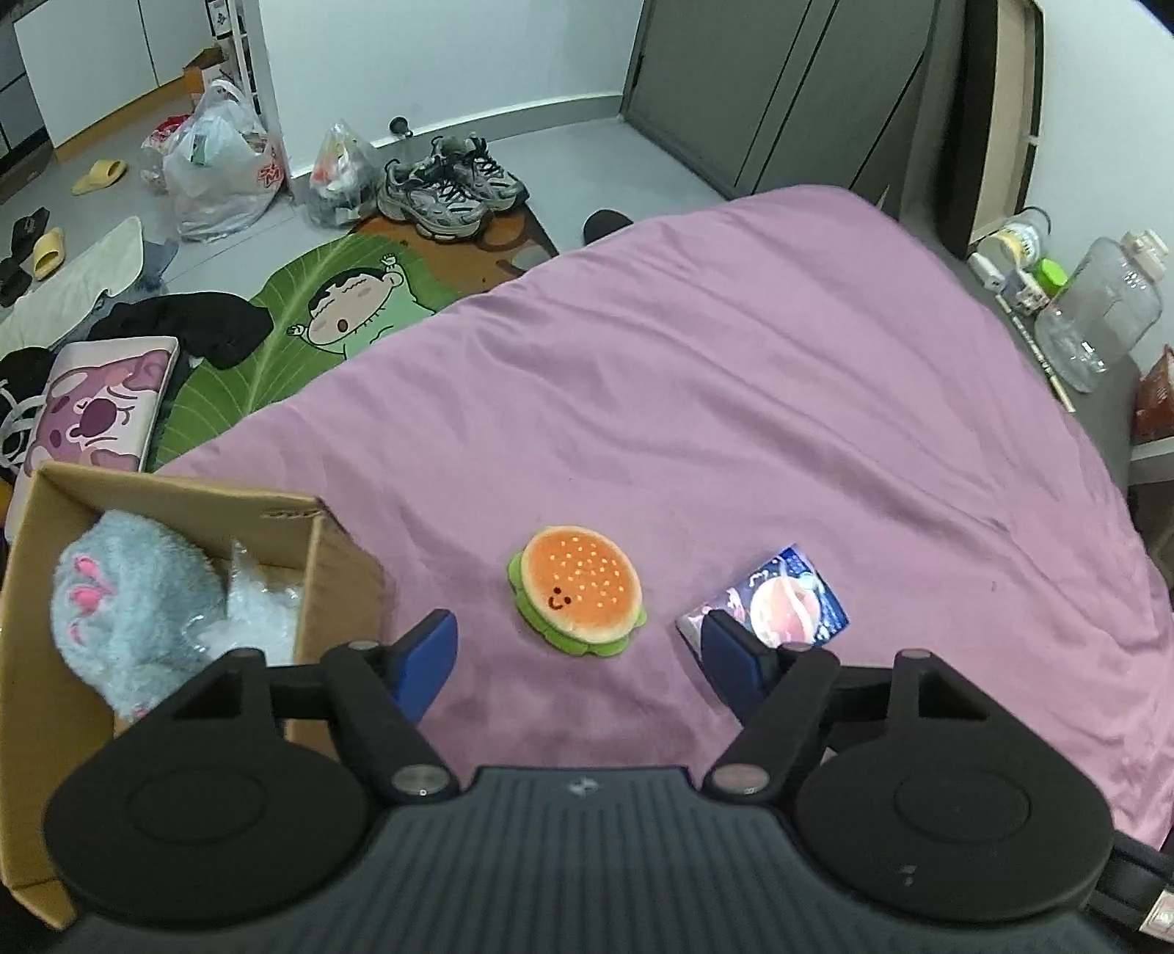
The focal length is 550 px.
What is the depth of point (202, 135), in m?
0.692
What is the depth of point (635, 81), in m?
1.160
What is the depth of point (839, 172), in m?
0.888
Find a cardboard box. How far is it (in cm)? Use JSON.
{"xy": [291, 531], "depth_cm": 18.3}
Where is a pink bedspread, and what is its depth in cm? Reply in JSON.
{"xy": [715, 389], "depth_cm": 30.6}
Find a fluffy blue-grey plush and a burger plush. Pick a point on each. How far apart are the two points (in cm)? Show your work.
Fluffy blue-grey plush: pixel (136, 591), depth: about 16.6 cm
Burger plush: pixel (577, 588), depth: about 23.0 cm
Gap in the image plane: about 17.9 cm
Depth gap = 23.0 - 16.6 = 6.4 cm
Total distance = sqrt(gap in the image plane^2 + depth gap^2) = sqrt(17.9^2 + 6.4^2) = 19.0 cm
